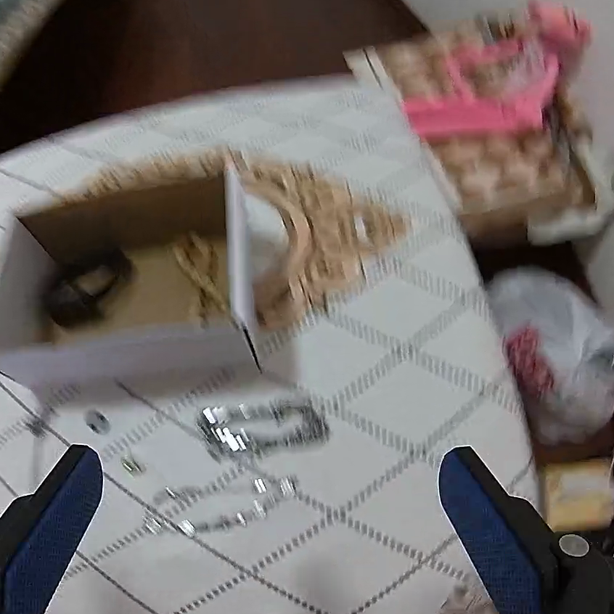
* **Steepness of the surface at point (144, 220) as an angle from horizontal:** 83°
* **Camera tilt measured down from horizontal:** 62°
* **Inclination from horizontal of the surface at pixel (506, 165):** 4°
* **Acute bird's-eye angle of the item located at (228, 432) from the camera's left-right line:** 7°
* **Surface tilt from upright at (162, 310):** 89°
